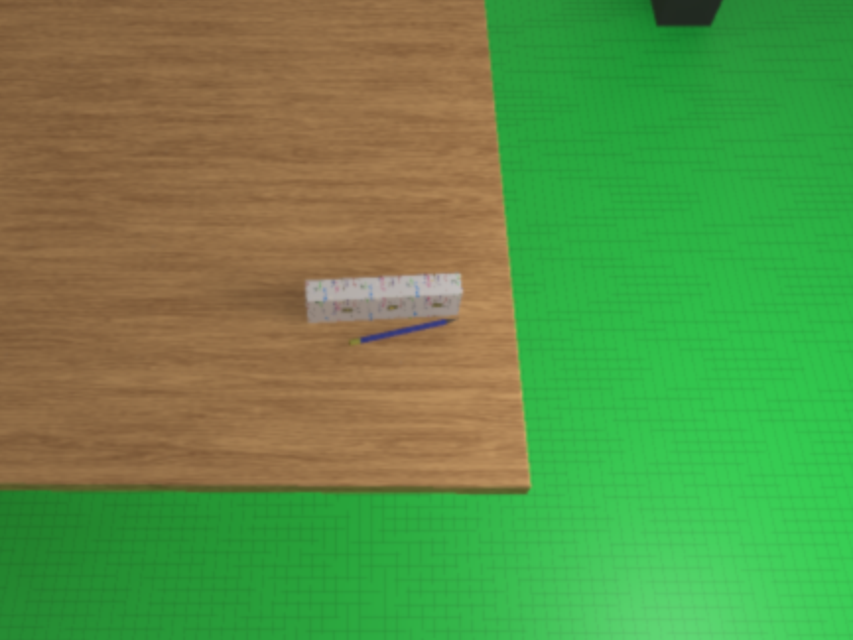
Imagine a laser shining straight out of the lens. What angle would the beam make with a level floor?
62°
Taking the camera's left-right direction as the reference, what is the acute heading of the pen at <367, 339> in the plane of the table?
16°
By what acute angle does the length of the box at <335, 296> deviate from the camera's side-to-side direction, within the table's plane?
6°
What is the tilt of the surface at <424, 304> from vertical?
2°
